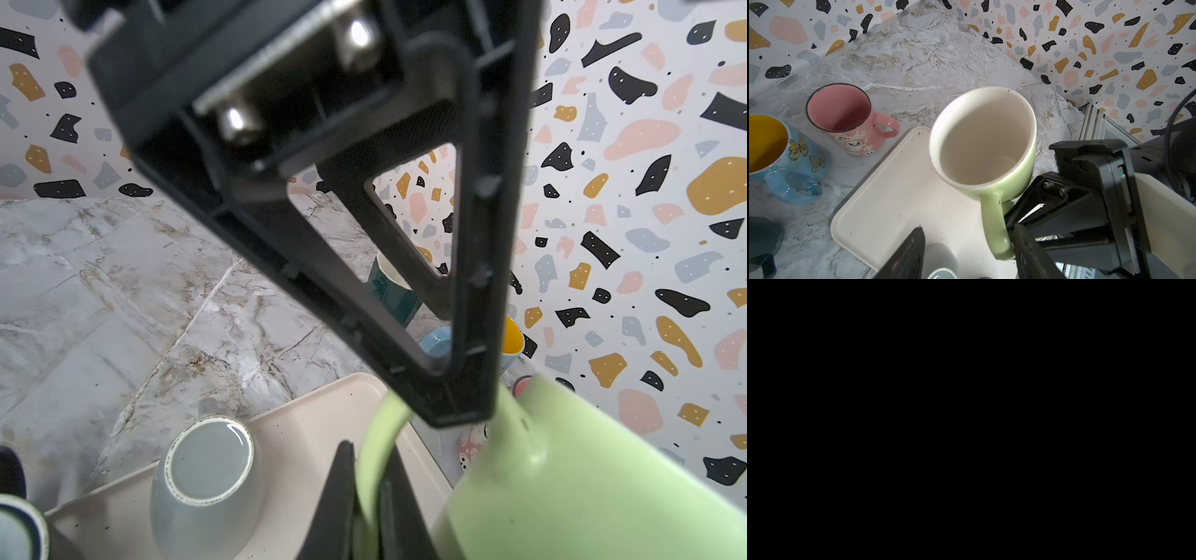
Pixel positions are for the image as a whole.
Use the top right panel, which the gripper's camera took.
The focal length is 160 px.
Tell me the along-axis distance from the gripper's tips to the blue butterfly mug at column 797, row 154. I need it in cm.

Around 14.6 cm to go.

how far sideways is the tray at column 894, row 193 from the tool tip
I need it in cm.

Best guess: 15.7 cm left.

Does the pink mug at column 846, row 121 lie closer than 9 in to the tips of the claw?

Nope.

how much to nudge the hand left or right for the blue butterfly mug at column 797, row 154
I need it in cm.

25.4 cm left, roughly.

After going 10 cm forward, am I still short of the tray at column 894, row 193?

Yep.

